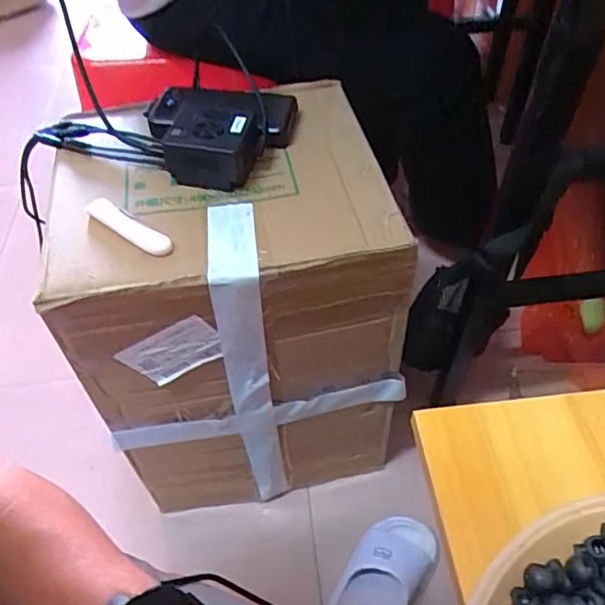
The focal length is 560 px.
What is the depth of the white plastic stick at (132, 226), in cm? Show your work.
Endpoints: (89, 203), (171, 252)
True span ≈ 8.8 cm
Apparent span = √((171 - 89)² + (252 - 203)²) = 96 px
Depth = focal length × true span / apparent span = 560 × 8.8 / 96 = 51.3 cm
